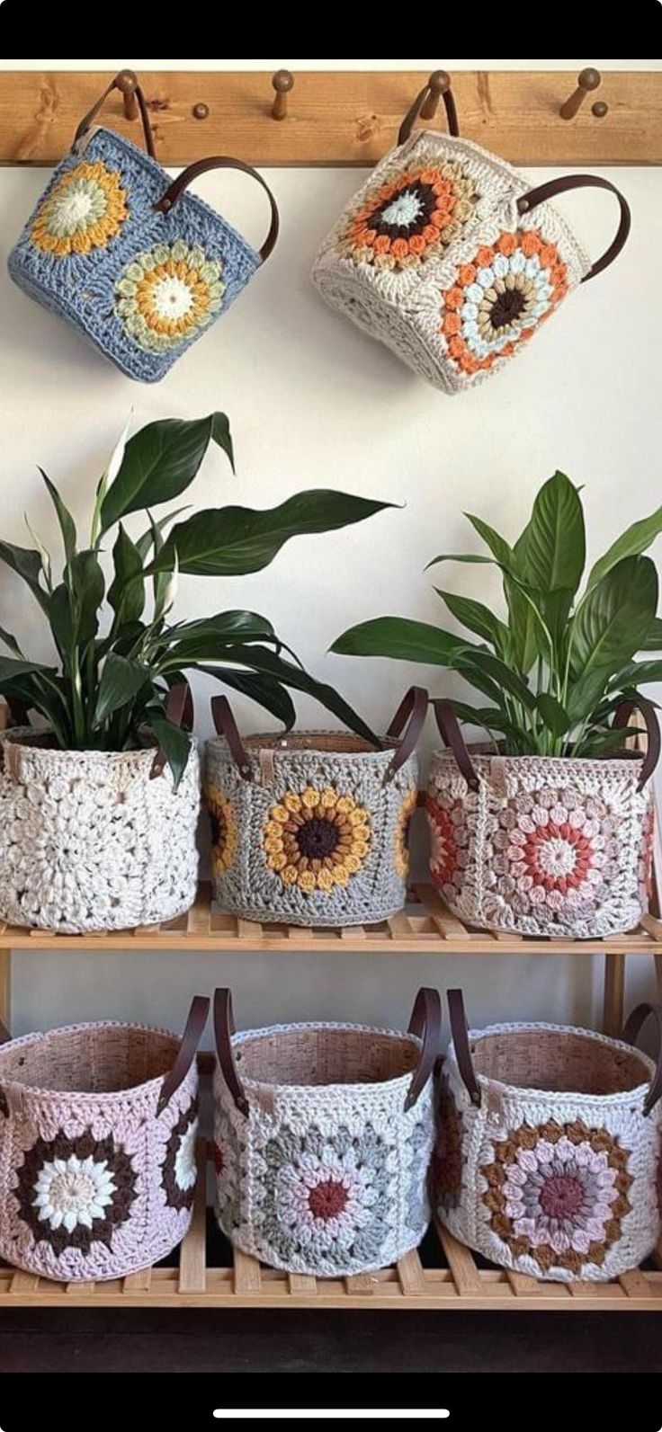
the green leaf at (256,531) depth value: 5.3 feet
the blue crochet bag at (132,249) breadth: 0.7 feet
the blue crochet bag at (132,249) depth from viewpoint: 5.4 feet
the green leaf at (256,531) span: 0.8 feet
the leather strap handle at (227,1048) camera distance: 5.4 feet
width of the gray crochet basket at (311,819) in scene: 0.7 feet
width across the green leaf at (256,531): 0.2 feet
